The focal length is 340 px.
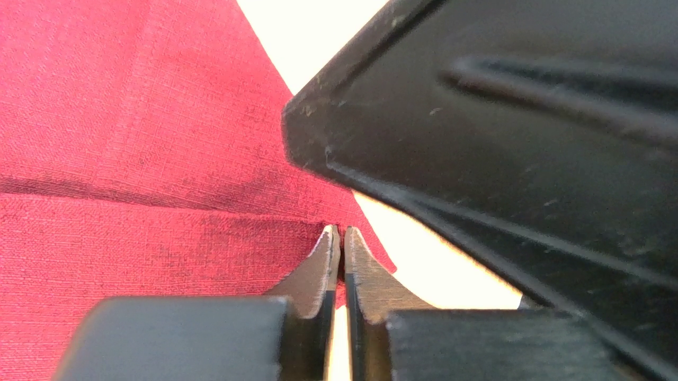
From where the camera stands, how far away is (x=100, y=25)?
173mm

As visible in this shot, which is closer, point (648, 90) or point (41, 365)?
point (648, 90)

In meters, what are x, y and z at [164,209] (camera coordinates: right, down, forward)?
(-0.085, 0.007, 0.162)

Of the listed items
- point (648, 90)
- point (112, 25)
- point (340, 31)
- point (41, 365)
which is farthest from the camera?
point (340, 31)

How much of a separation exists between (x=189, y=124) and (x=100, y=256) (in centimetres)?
7.6

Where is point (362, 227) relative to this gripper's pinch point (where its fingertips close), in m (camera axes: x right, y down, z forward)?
(0.011, 0.001, 0.054)

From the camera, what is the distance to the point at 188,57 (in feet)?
0.596

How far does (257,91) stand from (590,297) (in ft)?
0.604

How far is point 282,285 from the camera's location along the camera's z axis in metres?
0.085

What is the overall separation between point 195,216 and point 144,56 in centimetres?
8.8

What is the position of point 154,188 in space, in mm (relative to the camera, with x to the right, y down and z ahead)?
(-95, -3, 171)

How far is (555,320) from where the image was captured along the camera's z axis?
0.107 ft

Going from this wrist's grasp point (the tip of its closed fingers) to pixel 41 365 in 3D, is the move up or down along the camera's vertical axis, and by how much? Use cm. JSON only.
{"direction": "down", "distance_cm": 5.5}

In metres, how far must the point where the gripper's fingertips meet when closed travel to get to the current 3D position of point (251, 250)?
0.054

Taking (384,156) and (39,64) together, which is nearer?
(384,156)

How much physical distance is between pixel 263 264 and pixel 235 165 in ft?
0.179

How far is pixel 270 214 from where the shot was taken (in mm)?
186

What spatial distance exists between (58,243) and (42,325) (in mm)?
36

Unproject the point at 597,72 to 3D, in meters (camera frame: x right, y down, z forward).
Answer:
(0.027, -0.013, 0.036)

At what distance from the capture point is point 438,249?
0.220m

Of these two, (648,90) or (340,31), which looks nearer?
(648,90)

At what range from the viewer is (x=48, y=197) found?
0.145 meters

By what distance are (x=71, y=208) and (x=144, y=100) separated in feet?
0.205

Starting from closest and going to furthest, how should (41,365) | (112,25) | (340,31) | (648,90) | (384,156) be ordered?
(648,90), (384,156), (41,365), (112,25), (340,31)

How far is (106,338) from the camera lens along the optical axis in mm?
31

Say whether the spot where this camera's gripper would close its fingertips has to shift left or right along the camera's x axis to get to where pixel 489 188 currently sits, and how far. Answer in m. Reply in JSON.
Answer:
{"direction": "right", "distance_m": 0.021}

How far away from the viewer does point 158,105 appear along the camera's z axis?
17.6 cm
